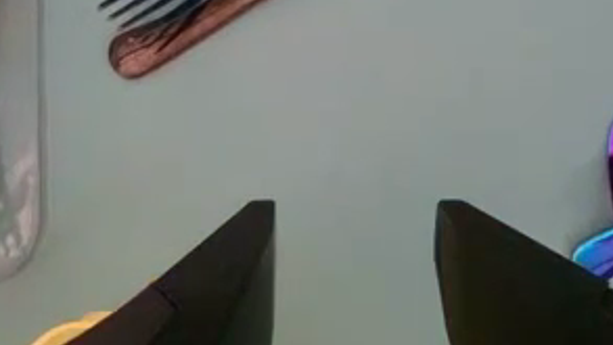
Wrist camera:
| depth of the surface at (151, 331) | 2.5in |
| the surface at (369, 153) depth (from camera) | 10.2in |
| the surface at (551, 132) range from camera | 10.0in |
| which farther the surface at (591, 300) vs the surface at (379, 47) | the surface at (379, 47) |
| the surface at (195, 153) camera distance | 10.4in |
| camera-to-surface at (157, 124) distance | 10.4in |
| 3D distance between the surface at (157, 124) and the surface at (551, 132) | 5.9in |
